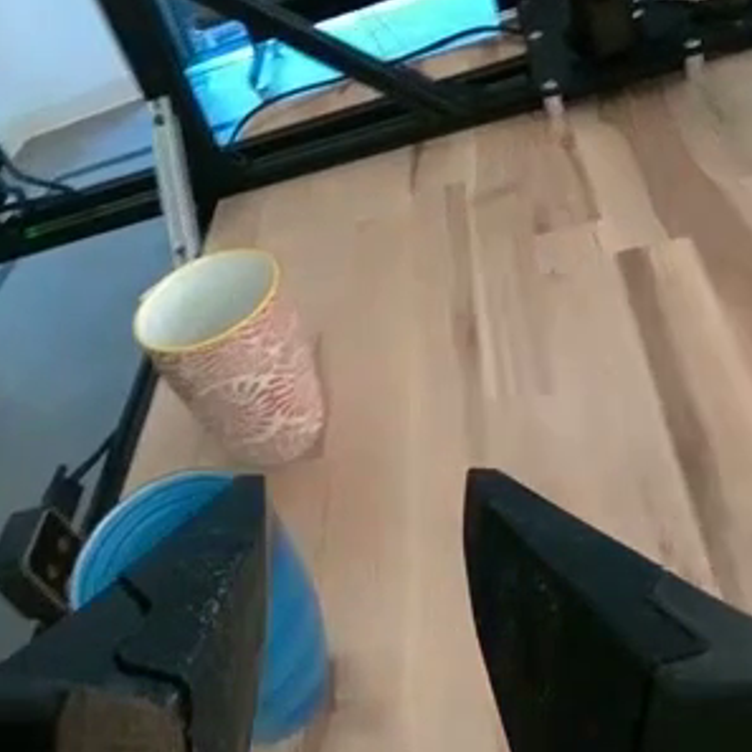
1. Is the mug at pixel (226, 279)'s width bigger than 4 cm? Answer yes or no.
Yes.
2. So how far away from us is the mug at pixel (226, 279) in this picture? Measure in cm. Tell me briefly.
Roughly 46.7 cm from the viewpoint.
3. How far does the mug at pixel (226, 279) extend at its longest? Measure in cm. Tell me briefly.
Approximately 12.7 cm.
